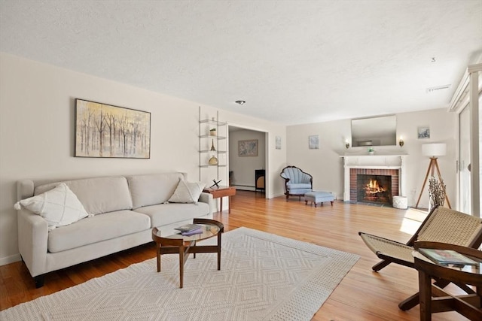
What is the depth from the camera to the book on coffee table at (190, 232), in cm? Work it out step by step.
Edges: (181, 234), (202, 230)
Real span across the line of sight ≈ 21.8 cm
Apparent span = √((202 - 181)² + (234 - 230)²) = 21 px
Focal length ≈ 220 px
Distance = focal length · real span / apparent span = 220 · 21.8 / 21 = 228.4 cm
